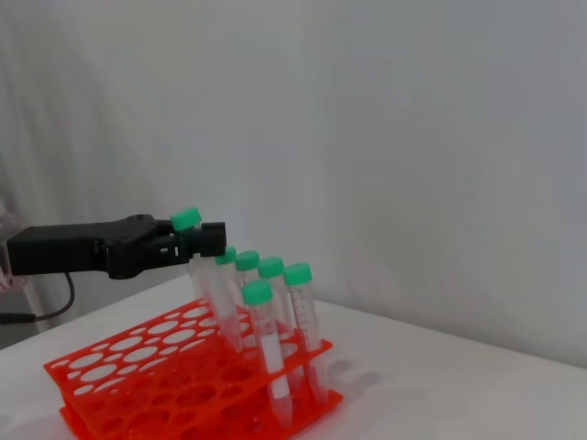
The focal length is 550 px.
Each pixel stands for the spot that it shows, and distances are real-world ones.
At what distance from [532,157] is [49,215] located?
1100 mm

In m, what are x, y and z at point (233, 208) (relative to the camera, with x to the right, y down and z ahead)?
(-0.088, -0.017, 0.740)

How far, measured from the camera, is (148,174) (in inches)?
34.46

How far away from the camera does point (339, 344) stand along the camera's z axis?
562 millimetres

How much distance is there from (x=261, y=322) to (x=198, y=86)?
16.20 inches

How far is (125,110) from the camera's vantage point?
0.862 metres

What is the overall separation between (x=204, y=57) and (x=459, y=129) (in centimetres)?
35.0

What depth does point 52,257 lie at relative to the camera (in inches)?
16.54

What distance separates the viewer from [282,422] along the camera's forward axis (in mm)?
420

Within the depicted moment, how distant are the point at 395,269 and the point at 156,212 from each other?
1.535 feet

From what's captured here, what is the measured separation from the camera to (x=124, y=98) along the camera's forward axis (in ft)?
2.798

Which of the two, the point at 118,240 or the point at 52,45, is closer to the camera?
the point at 118,240

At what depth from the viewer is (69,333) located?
0.713 metres

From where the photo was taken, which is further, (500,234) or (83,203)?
(83,203)

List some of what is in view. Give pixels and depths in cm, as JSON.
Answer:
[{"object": "test tube", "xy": [199, 269], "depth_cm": 51.1}]

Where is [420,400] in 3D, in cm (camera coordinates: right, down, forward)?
(9.7, 14.4, 45.1)

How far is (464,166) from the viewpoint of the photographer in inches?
18.81

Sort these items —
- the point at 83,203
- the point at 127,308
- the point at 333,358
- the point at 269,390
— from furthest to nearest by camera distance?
the point at 83,203 > the point at 127,308 > the point at 333,358 > the point at 269,390
